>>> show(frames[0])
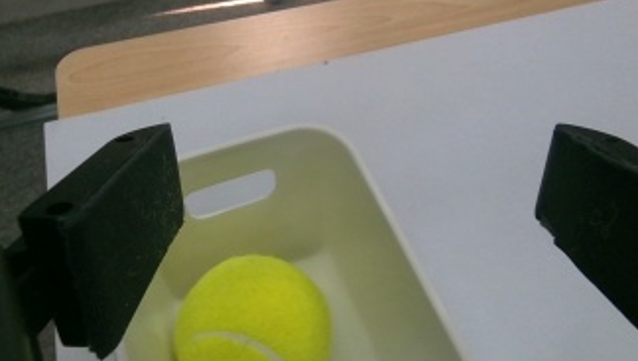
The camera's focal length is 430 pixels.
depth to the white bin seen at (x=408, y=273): 14.7 cm
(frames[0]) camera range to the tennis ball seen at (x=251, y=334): 15.7 cm
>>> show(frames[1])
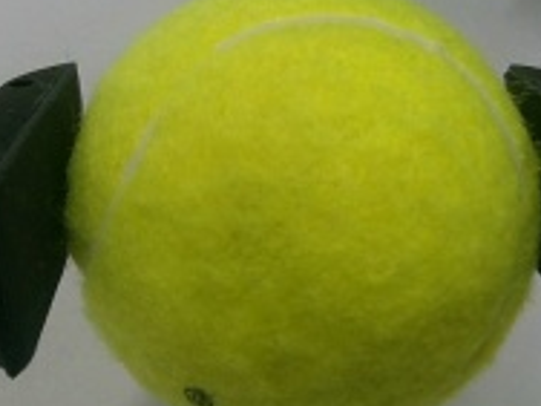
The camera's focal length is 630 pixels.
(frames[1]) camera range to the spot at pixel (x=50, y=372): 15.5 cm
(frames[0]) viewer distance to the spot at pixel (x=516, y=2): 42.8 cm
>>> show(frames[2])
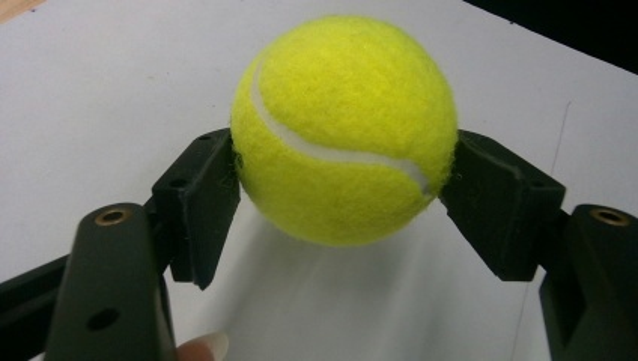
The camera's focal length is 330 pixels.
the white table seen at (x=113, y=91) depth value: 16.5 cm
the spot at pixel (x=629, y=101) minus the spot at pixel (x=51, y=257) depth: 9.5 cm
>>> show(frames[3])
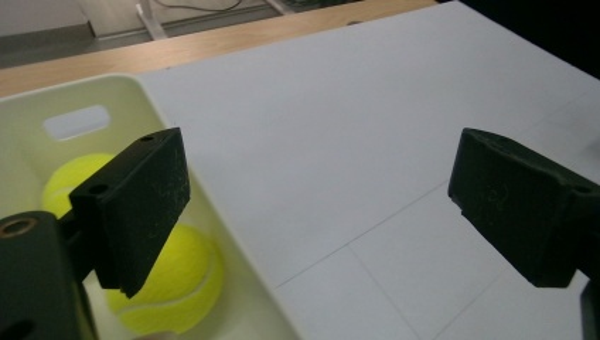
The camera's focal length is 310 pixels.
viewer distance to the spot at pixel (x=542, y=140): 38.6 cm
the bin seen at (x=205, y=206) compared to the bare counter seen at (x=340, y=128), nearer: the bin
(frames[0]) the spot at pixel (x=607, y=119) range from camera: 30.9 cm
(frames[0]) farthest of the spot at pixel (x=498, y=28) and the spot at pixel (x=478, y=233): the spot at pixel (x=498, y=28)
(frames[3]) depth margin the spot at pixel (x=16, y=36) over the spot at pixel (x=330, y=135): 103.0 cm
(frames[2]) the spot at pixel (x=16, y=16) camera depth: 18.1 cm
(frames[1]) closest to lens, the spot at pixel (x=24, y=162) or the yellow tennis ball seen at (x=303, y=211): the yellow tennis ball seen at (x=303, y=211)
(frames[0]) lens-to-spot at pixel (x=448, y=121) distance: 30.5 cm
